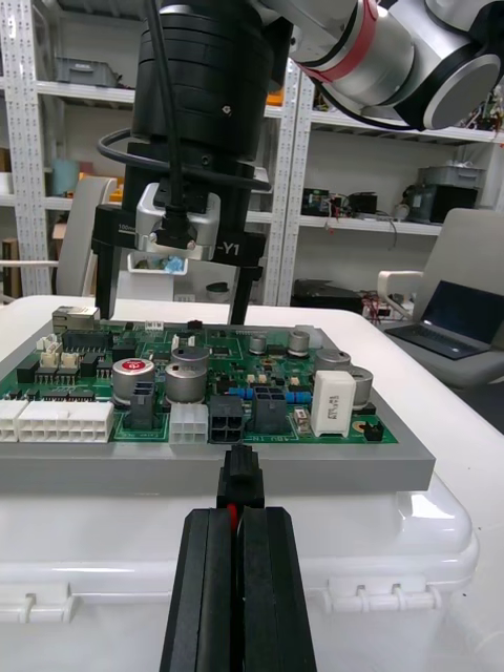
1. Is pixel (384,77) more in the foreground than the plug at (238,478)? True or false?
false
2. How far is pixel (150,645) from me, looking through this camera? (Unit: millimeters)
roughly 180 mm
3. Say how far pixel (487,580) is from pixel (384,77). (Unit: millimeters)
roughly 399 mm
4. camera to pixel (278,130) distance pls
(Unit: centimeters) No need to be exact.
roughly 228 cm
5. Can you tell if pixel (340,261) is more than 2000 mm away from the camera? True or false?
true
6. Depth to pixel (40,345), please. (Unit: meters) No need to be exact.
roughly 0.23 m
